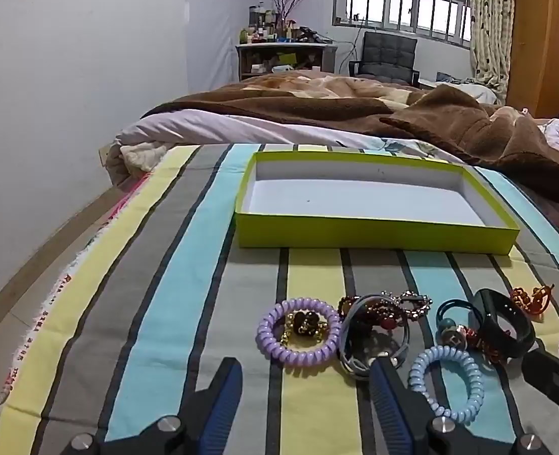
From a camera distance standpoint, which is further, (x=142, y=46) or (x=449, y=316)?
(x=142, y=46)

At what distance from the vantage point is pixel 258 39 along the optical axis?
2306 mm

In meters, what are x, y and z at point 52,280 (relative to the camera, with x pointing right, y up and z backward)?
(-0.917, -0.161, -0.989)

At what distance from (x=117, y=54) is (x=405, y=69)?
6.795ft

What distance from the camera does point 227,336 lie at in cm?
19.2

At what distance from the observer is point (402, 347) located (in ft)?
0.55

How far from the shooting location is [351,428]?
0.14 metres

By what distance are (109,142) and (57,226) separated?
1.558ft

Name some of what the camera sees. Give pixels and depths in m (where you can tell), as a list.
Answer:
- purple coil band [299, 336]
- striped cloth [319, 452]: 0.127 m

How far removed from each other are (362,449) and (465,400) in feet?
0.24

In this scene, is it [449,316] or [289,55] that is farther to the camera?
[289,55]

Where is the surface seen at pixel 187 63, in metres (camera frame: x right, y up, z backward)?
(-0.607, 1.087, -1.764)

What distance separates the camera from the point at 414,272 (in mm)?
242

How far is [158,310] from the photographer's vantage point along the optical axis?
210 mm

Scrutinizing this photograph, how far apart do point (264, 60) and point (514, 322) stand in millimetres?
2797

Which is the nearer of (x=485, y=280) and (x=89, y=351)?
(x=89, y=351)

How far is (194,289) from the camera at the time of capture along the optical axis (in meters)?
0.23

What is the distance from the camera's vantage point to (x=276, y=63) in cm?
246.3
